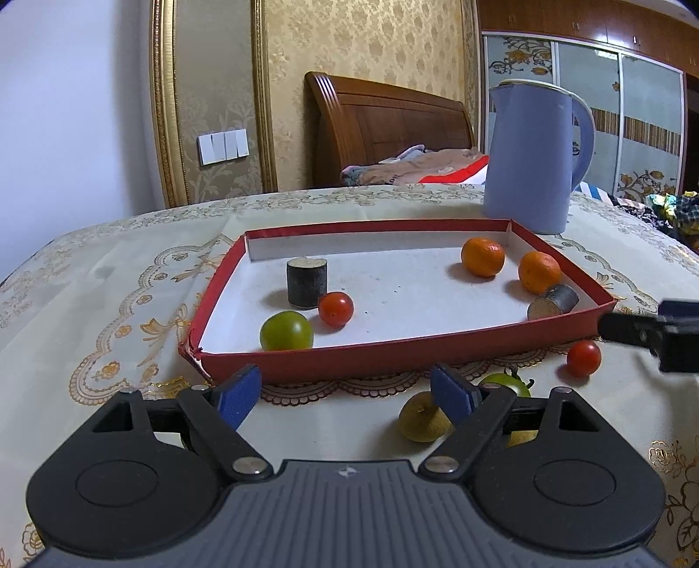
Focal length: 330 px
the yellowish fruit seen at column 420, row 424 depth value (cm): 14.9
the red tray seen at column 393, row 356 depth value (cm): 18.5
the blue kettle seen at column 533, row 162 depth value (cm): 38.9
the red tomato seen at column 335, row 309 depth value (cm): 23.4
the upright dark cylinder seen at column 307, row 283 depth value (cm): 25.9
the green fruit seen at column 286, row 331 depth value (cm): 19.3
